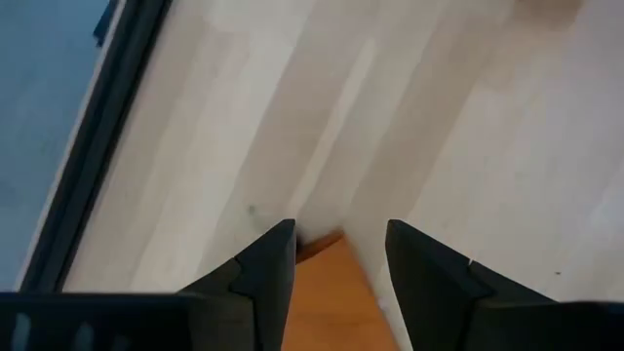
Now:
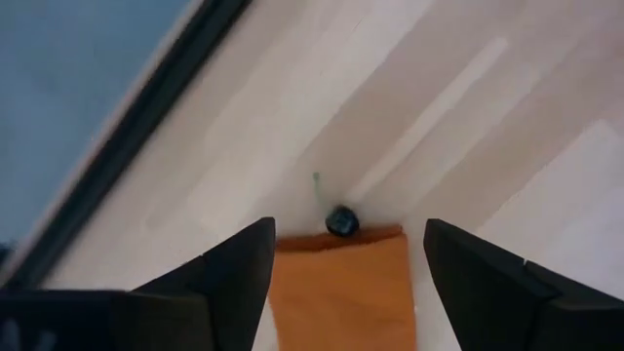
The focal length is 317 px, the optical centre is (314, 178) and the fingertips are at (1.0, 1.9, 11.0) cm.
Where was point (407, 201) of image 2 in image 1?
[340, 205]
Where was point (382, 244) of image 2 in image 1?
[328, 251]
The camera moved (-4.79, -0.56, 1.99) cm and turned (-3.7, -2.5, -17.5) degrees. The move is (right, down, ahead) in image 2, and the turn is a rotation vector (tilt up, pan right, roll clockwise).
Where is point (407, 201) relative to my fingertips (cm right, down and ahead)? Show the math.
Match in image 1: (340, 205)
Lens distortion: small
Without the rotation = (340, 205) rotated by (3.7, 2.5, 17.5) degrees = (347, 193)
Disparity in x = 347 - 407 = -60 px
Pixels from centre = 347 - 314 = 33 px
Depth = (focal length · move right - pixels from centre · move ahead) / disparity = (317 · (-4.79) - 33 · 1.99) / (-60) = (-1518.43 - 65.67) / (-60) = -1584.1 / (-60) = 26.4 cm
Right of the camera = (x - centre x) · depth / focal length = (407 - 314) · 26.4 / 317 = 7.7 cm
Down from the camera = (y - centre y) · depth / focal length = (201 - 178) · 26.4 / 317 = 1.9 cm
From the fingertips = (right, down, depth) - fingertips = (7.7, 1.9, 26.4) - (1.0, 1.9, 11.0) = (6.7, 0.0, 15.4) cm
Between the fingers? no
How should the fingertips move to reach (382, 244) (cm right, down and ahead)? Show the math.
Match in image 1: (328, 251)
Lens distortion: small
Without the rotation = (328, 251) rotated by (3.7, 2.5, 17.5) degrees = (322, 233)
Disparity in x = 322 - 382 = -60 px
Pixels from centre = 322 - 314 = 8 px
Depth = (focal length · move right - pixels from centre · move ahead) / disparity = (317 · (-4.79) - 8 · 1.99) / (-60) = (-1518.43 - 15.92) / (-60) = -1534.35 / (-60) = 25.6 cm
Right of the camera = (x - centre x) · depth / focal length = (382 - 314) · 25.6 / 317 = 5.5 cm
Down from the camera = (y - centre y) · depth / focal length = (244 - 178) · 25.6 / 317 = 5.3 cm
From the fingertips = (right, down, depth) - fingertips = (5.5, 5.3, 25.6) - (1.0, 1.9, 11.0) = (4.5, 3.4, 14.6) cm
Between the fingers? no
